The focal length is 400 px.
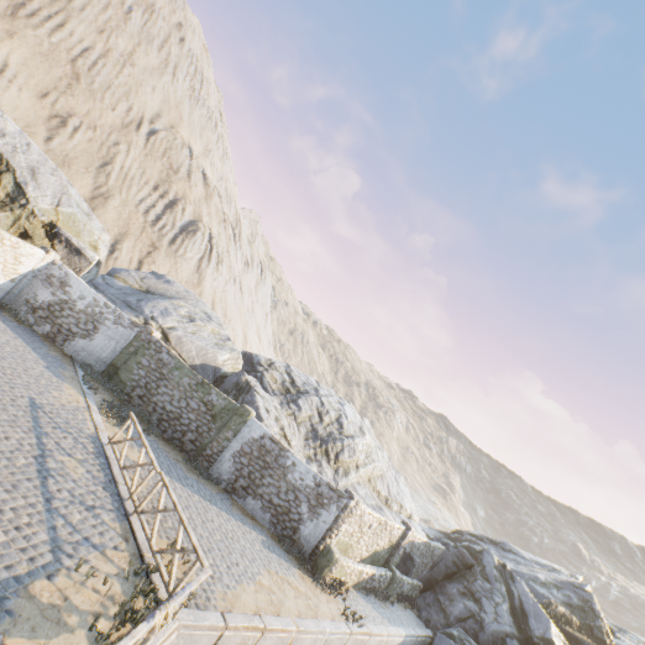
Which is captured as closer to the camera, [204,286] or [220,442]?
[220,442]

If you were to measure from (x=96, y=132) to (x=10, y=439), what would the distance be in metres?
45.0

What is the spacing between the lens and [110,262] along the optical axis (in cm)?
3780

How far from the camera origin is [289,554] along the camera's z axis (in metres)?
15.9

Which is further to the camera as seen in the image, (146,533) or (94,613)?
(146,533)

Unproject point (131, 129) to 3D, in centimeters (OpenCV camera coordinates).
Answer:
(-2335, -2388, 5055)

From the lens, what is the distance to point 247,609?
10723mm

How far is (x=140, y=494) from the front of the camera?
12.3 m

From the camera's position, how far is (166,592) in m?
9.18

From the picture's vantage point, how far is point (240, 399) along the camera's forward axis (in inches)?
820

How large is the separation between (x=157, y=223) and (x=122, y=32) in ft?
100

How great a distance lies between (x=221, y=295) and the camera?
2117 inches

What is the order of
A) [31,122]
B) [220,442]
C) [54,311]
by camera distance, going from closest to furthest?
[220,442] → [54,311] → [31,122]

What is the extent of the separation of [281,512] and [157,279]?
56.5ft

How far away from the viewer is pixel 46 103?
40.5m

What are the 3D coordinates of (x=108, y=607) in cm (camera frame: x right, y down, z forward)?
(-404, 541, 787)

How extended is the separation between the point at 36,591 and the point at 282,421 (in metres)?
14.9

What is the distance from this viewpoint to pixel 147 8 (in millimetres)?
62328

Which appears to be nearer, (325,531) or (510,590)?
(325,531)

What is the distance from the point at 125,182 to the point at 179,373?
34989 mm

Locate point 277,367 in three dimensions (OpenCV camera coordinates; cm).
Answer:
(-320, 330, 2928)

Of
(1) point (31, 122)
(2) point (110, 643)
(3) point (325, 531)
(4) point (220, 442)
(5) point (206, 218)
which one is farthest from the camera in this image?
(5) point (206, 218)

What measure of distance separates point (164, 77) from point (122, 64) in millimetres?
10654
